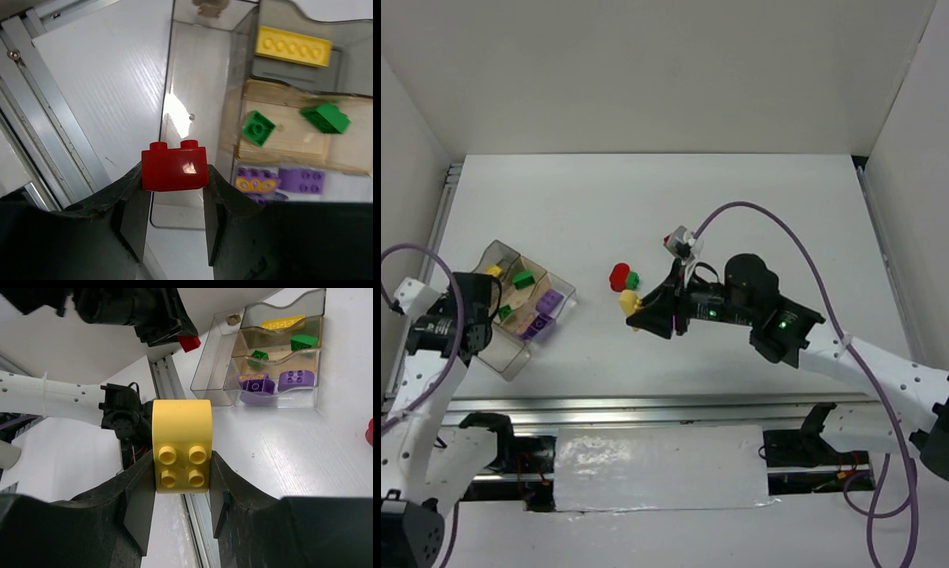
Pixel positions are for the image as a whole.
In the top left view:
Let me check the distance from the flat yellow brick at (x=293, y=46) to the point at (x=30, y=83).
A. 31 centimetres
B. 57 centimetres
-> A
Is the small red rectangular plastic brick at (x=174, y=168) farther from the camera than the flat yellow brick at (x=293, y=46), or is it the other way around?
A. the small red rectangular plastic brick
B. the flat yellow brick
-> B
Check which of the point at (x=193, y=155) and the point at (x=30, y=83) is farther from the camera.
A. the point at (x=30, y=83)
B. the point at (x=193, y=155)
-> A
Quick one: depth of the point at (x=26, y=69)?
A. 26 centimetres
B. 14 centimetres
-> A
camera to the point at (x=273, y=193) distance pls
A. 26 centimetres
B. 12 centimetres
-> A
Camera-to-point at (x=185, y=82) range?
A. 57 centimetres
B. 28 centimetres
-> B
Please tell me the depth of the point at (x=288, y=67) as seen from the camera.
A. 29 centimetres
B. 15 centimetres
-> A
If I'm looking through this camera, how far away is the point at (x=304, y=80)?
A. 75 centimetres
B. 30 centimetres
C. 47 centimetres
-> B
